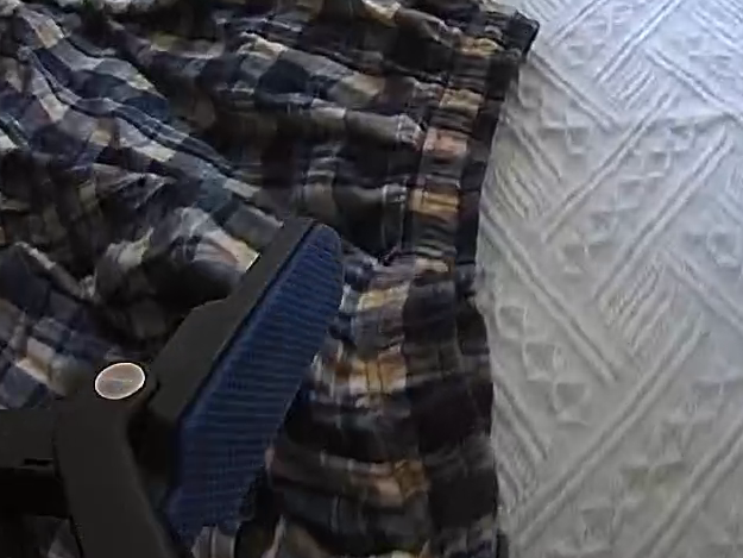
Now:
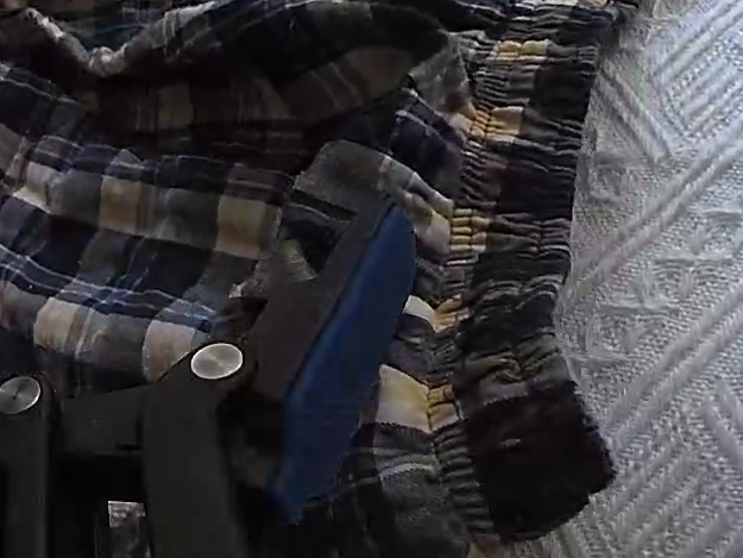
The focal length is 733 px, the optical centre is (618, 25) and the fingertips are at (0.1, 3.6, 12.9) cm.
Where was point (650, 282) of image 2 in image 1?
[617, 195]
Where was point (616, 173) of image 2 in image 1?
[583, 137]
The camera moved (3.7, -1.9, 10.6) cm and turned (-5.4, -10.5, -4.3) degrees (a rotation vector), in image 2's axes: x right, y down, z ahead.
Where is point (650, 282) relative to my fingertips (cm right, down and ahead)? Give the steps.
In image 1: (617, 195)
Lens distortion: small
Without the rotation = (617, 195) rotated by (5.4, 10.5, 4.3) degrees = (741, 130)
Shift in y = 130 - 282 = -152 px
Pixels from centre = 130 - 25 = 105 px
Depth = (focal length * move down - pixels from centre * move ahead) / shift = (733 * (-1.9) - 105 * 10.6) / (-152) = (-1392.7 - 1113) / (-152) = -2505.7 / (-152) = 16.5 cm
Right of the camera ~ 0.7 cm
Down from the camera ~ 6.0 cm
From the fingertips = (right, down, depth) - fingertips = (0.7, 6.0, 16.5) - (0.1, 3.6, 12.9) = (0.6, 2.4, 3.6) cm
Would the fingertips close on that exact spot? no
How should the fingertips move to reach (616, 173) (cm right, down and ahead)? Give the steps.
In image 1: (583, 137)
Lens distortion: small
Without the rotation = (583, 137) rotated by (5.4, 10.5, 4.3) degrees = (712, 70)
Shift in y = 70 - 173 = -103 px
Pixels from centre = 70 - 25 = 45 px
Depth = (focal length * move down - pixels from centre * move ahead) / shift = (733 * (-1.9) - 45 * 10.6) / (-103) = (-1392.7 - 477) / (-103) = -1869.7 / (-103) = 18.2 cm
Right of the camera = (x - centre x) * depth / focal length = (616 - 618) * 18.2 / 733 = 0.0 cm
Down from the camera = (y - centre y) * depth / focal length = (173 - 25) * 18.2 / 733 = 3.7 cm
From the fingertips = (right, down, depth) - fingertips = (0.0, 3.7, 18.2) - (0.1, 3.6, 12.9) = (-0.1, 0.1, 5.3) cm
Would the fingertips close on that exact spot? no
